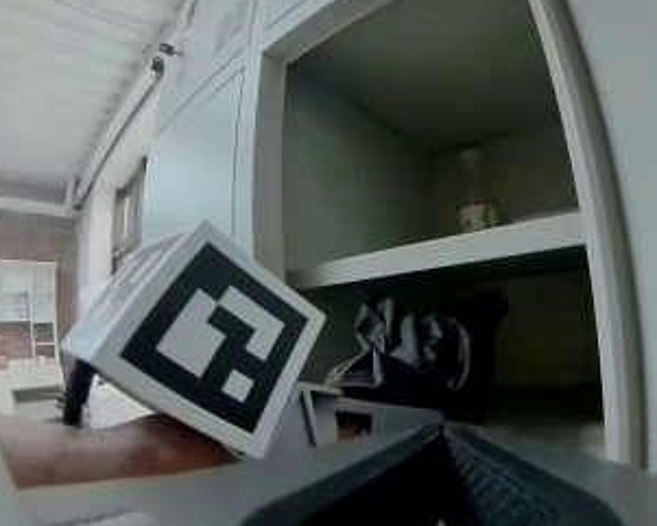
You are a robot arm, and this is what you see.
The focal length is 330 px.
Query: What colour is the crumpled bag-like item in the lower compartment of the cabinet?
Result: Black or dark grey
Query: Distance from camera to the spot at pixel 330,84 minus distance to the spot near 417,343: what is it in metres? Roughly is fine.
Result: Estimated 0.15m.
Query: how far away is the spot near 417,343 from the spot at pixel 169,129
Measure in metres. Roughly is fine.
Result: That's roughly 0.46m.
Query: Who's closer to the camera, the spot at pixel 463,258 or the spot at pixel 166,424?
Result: The closer one is the spot at pixel 166,424.
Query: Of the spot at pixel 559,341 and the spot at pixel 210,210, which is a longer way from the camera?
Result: The spot at pixel 559,341 is further.
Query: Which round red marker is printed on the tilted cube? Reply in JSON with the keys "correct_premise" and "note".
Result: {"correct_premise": false, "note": "The marker on the cube is not round and red; it is a square black and white pattern."}
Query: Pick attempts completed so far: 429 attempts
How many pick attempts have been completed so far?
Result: 429 attempts
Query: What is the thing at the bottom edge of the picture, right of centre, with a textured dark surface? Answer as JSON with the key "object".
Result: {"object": "gripper finger"}
